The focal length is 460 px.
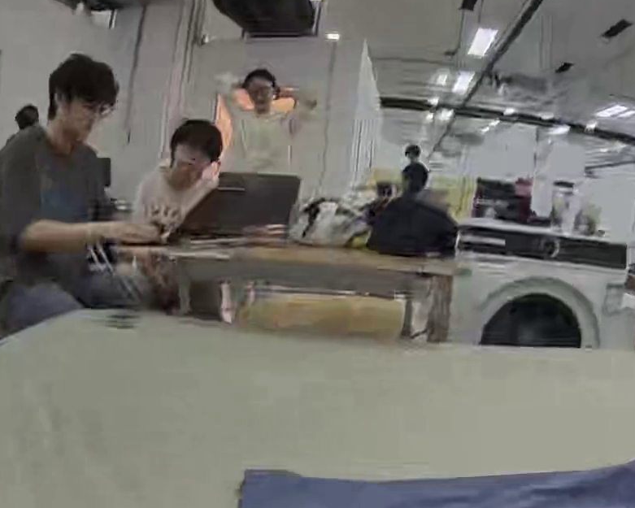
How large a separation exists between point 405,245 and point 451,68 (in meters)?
7.519

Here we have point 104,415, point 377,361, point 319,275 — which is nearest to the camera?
point 104,415

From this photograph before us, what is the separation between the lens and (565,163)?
7.453 m

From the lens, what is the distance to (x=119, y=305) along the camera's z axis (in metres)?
1.525

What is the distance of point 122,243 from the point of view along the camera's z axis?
4.350 ft

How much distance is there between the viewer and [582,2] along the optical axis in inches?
266.19

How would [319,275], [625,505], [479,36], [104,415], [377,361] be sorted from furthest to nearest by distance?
[479,36], [319,275], [377,361], [104,415], [625,505]

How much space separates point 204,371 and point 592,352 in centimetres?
91.5

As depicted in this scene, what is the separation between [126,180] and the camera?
5.823 metres

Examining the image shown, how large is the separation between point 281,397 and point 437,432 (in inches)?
9.92

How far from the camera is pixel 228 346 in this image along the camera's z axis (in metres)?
0.966

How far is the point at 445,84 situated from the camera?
7.814 meters

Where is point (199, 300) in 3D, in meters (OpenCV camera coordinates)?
(-0.428, 0.156, 1.655)

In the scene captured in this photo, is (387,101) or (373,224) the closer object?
(373,224)

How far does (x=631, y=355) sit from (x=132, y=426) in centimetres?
112.7

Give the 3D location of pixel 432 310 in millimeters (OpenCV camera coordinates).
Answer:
(365, 179, 1431)

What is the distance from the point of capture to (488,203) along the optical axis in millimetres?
7552

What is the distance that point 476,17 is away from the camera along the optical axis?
7.426 m

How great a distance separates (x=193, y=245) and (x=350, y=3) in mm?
7753

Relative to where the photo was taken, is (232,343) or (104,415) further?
(232,343)

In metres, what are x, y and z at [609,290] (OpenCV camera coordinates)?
(0.923, 0.095, 1.271)

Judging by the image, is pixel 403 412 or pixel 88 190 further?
pixel 88 190

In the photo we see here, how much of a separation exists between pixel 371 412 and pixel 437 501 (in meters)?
0.244
